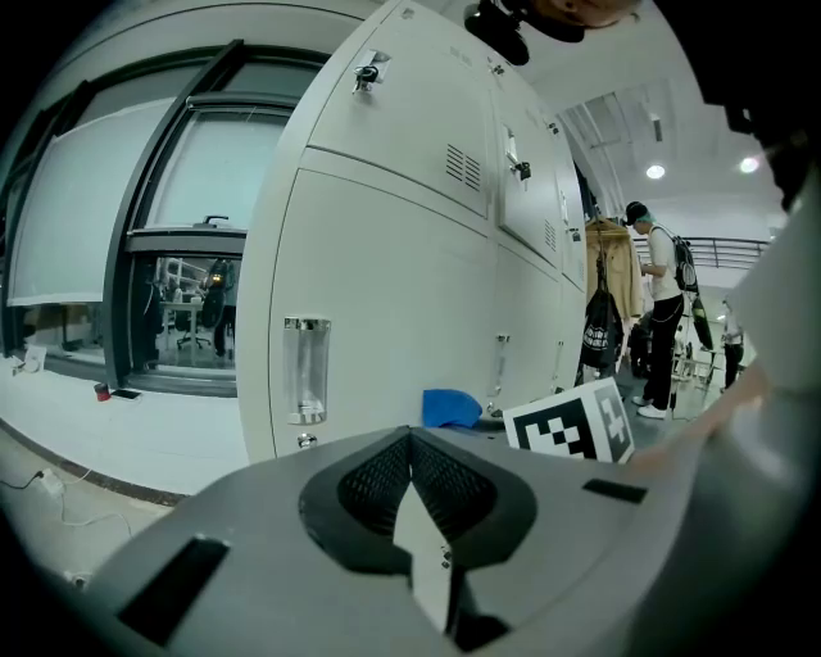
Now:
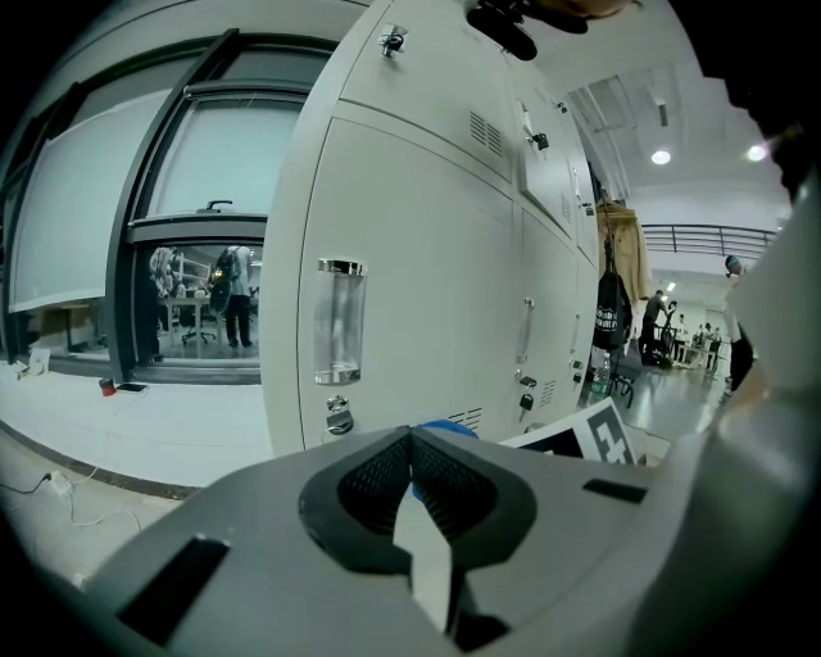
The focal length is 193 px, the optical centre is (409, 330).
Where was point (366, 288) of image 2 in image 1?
[330, 339]
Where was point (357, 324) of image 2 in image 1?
[322, 373]
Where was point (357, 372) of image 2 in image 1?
[323, 415]
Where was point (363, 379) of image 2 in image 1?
[329, 420]
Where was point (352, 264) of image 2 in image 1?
[315, 321]
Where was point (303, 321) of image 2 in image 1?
[273, 371]
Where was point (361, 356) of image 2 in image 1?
[326, 400]
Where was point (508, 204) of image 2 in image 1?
[483, 242]
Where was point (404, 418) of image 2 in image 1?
hidden
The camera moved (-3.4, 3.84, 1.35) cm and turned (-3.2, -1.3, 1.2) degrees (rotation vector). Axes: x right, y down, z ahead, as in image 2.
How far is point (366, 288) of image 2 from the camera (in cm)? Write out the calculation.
Match in image 1: (330, 339)
Lens distortion: small
Without the rotation = (330, 339) rotated by (3.2, 1.3, -1.2) degrees = (335, 330)
Disparity in y = 330 - 288 = 42 px
Pixels from centre = 330 - 330 = 0 px
Depth = (focal length × move down - pixels from centre × move ahead) / disparity = (193 × 3.84 - 0 × 1.35) / 42 = (741.12 - 0) / 42 = 741.12 / 42 = 17.6 cm
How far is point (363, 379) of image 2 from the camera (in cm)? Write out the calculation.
Match in image 1: (329, 420)
Lens distortion: too large to triangulate
Depth by eye ≈ 17.8 cm
